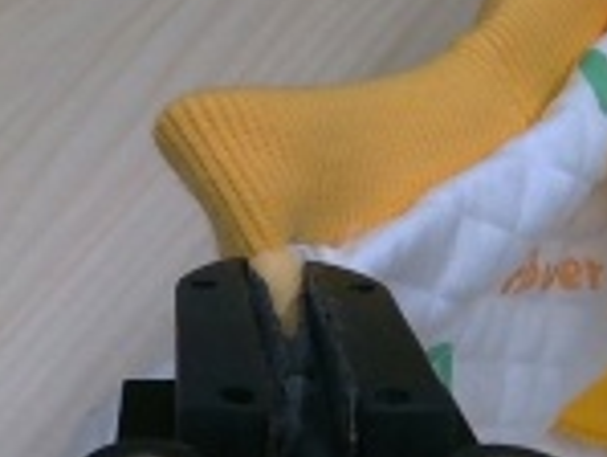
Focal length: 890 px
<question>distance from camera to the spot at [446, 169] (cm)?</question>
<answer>about 12.1 cm</answer>
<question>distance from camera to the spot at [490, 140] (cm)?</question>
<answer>about 12.7 cm</answer>
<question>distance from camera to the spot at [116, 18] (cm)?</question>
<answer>about 31.0 cm</answer>
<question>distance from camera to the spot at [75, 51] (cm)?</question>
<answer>about 29.9 cm</answer>
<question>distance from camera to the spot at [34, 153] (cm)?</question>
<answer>about 27.2 cm</answer>
